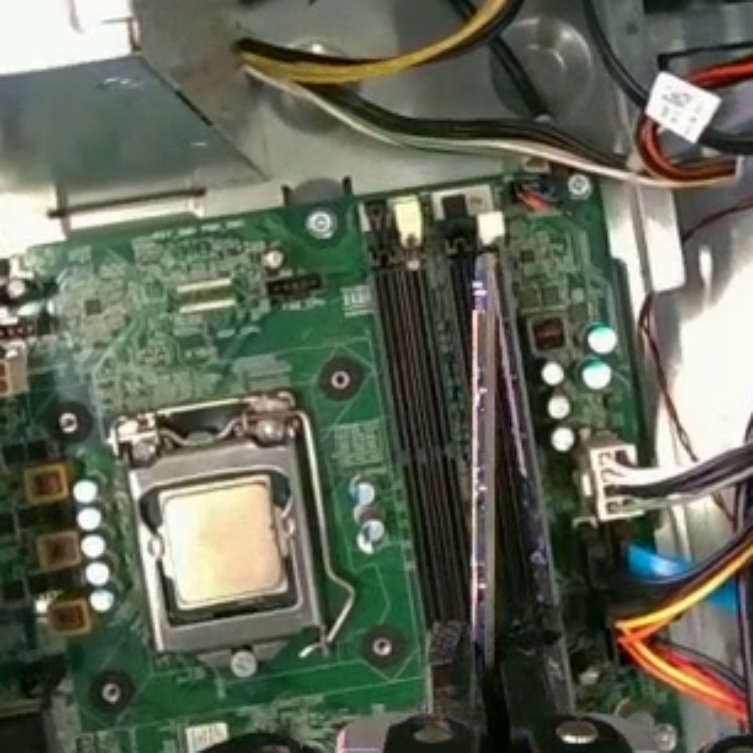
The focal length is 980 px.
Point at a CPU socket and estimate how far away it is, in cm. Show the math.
Location: (220, 468)
Edges: (207, 405), (243, 649)
Span in pixels = √((243 − 207)² + (649 − 405)²) = 247 px
Real span ≈ 6.7 cm
Distance from the camera = focal length × real span ÷ span in pixels = 980 × 6.7 ÷ 247 = 26.6 cm
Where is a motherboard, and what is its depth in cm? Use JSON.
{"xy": [121, 505], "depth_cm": 26.5}
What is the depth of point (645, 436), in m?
0.284
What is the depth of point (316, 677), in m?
0.268
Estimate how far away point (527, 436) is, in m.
0.251
